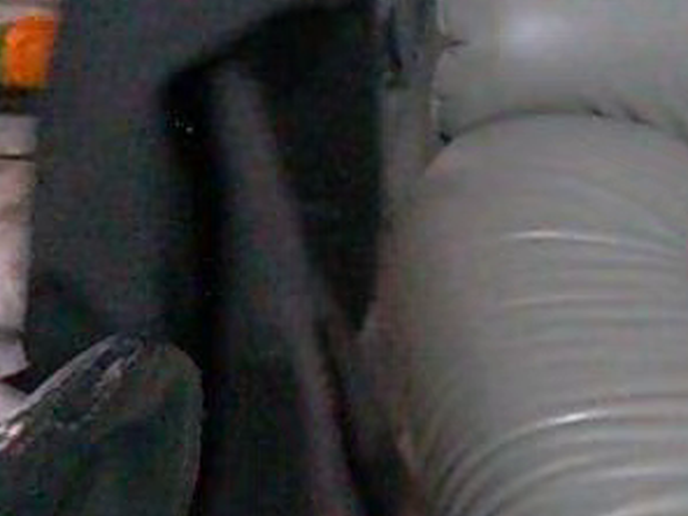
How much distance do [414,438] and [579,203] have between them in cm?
19.7

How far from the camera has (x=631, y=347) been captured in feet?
1.77

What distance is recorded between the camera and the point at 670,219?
640mm

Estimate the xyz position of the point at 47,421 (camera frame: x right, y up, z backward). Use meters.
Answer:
(-0.024, -0.013, -0.078)

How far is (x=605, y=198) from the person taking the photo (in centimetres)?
63.3

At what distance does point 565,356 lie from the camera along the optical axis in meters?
0.53

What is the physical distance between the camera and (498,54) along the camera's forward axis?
68.0 cm

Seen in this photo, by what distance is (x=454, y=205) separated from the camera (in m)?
0.64

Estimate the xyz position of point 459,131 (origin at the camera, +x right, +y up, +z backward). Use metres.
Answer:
(0.088, 0.094, -0.709)

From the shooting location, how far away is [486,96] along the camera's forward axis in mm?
691

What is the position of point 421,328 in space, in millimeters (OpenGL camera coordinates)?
(50, -45, -592)

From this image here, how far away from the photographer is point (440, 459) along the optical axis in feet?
1.73

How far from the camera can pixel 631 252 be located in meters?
0.60
